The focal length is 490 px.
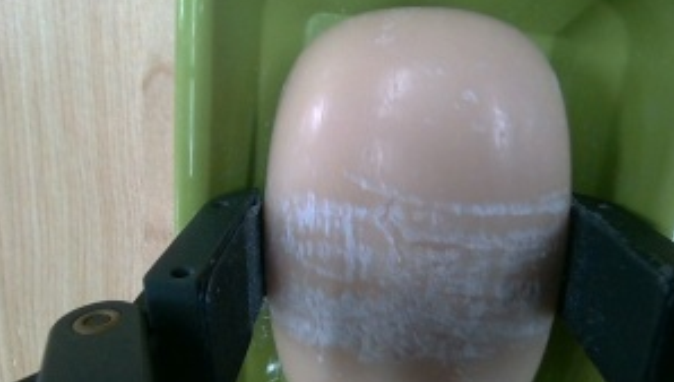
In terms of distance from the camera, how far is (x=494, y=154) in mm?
70

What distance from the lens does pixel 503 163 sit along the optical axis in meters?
0.07

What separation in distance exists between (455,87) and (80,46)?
0.316ft

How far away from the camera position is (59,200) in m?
0.13

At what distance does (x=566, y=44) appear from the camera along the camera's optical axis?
0.09 m

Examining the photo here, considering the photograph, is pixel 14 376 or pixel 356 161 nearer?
pixel 356 161

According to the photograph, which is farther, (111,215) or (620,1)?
(111,215)

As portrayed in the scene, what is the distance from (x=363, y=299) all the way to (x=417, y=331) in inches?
0.40

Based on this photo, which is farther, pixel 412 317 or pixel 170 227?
pixel 170 227

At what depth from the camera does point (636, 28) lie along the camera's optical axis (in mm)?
91

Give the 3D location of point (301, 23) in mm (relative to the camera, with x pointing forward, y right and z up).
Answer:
(93, -6, 31)

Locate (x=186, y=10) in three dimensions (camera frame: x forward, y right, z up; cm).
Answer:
(8.8, -2.6, 3.1)

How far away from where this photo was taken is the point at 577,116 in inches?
3.62

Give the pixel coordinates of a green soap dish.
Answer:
[218,59]

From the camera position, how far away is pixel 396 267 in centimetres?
7.4

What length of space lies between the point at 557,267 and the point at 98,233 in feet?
0.38

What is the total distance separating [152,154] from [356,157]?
75 millimetres

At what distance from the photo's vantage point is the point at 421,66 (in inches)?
2.78
